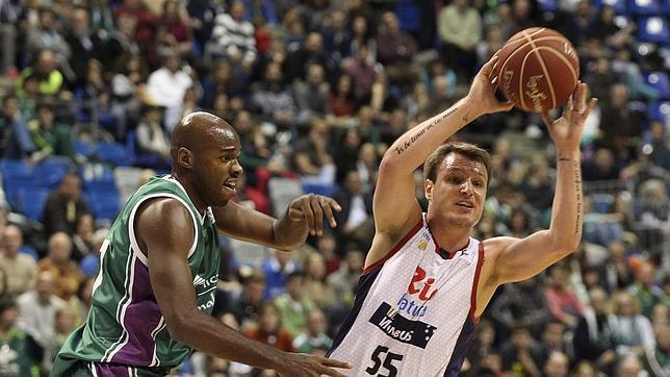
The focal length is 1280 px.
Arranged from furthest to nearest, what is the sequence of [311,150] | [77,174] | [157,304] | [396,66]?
1. [396,66]
2. [311,150]
3. [77,174]
4. [157,304]

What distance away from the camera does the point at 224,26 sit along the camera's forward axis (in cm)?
1716

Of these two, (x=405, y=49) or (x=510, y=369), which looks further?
(x=405, y=49)

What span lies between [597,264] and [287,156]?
4029 millimetres

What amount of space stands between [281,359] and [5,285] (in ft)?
22.6

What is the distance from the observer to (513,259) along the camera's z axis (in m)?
6.37

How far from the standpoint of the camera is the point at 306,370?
5000mm

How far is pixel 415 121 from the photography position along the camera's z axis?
16.9 metres

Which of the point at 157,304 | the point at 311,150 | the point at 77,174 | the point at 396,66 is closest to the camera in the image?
the point at 157,304

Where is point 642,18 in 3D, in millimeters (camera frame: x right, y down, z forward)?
(5349, -2960, 22250)

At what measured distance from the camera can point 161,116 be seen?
15.0 meters

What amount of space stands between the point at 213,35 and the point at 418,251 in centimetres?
1142

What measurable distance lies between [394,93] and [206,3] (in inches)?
117

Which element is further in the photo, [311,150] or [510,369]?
[311,150]

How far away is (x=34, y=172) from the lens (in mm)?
13641

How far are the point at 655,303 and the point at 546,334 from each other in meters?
2.03

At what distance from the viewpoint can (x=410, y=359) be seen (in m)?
6.00

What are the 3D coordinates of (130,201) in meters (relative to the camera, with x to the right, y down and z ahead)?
(-0.87, 0.06, 5.46)

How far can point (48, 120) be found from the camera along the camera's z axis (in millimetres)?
13844

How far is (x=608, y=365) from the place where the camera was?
13.9m

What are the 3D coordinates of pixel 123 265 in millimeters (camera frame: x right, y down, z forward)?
(-891, 322, 5379)

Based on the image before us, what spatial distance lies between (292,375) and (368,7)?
49.6ft
